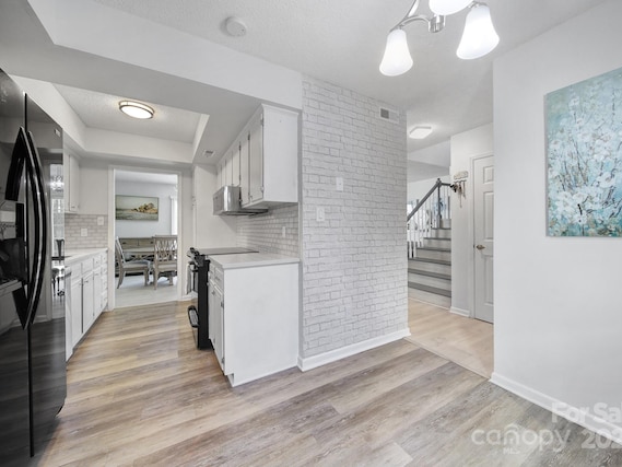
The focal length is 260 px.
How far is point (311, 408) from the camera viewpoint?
1776 millimetres

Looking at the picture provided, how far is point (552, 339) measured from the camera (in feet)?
5.69

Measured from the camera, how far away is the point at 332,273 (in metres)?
2.44

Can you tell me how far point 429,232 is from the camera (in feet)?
17.3

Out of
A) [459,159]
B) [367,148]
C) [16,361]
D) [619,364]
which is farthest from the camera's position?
[459,159]

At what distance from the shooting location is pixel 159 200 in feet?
26.1

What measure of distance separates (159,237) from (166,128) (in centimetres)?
318

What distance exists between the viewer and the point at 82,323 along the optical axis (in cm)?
276

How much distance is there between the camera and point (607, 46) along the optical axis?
58.6 inches

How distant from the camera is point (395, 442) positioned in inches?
58.7

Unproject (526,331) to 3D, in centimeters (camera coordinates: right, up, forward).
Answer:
(157, -72, 187)

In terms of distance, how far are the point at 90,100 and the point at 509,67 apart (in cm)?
403

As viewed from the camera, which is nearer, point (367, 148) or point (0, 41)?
point (0, 41)

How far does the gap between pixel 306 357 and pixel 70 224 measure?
3.88 metres

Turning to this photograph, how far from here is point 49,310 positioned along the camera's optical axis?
1476 millimetres

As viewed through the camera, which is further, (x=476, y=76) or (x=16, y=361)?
(x=476, y=76)

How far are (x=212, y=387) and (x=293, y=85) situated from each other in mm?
2552

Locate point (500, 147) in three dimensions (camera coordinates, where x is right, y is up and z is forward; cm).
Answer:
(147, 67, 199)

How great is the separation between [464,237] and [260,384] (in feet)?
10.4

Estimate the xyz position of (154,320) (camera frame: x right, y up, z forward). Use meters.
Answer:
(-2.07, -1.16, 3.48)

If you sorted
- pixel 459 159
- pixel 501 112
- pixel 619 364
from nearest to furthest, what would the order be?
pixel 619 364
pixel 501 112
pixel 459 159

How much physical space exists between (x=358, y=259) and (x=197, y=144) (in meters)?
2.54

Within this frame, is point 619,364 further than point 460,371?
No
